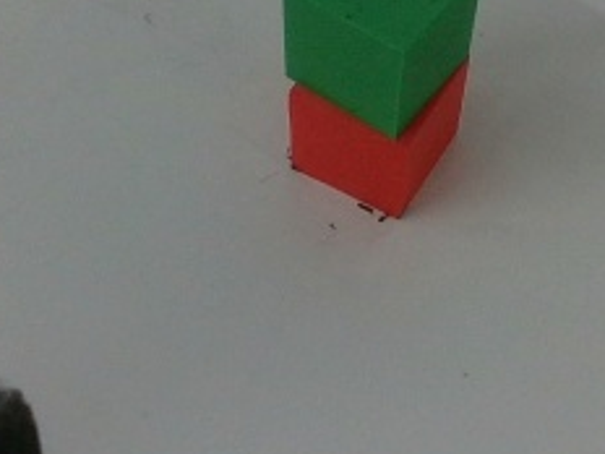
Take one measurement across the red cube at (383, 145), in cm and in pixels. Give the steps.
Real size ≈ 6.7 cm
Edge pixels: (290, 159), (455, 136)
Size in pixels = √((455 − 290)² + (159 − 136)²) = 167 px
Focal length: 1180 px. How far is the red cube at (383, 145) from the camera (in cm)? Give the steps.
Distance from the camera = focal length × real size ÷ size in pixels = 1180 × 6.7 ÷ 167 = 47.3 cm
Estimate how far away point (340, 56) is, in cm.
40.2
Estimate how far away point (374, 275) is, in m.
0.452
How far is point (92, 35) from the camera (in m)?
0.512
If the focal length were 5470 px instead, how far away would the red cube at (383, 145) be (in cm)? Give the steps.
Distance from the camera = focal length × real size ÷ size in pixels = 5470 × 6.7 ÷ 167 = 219.5 cm
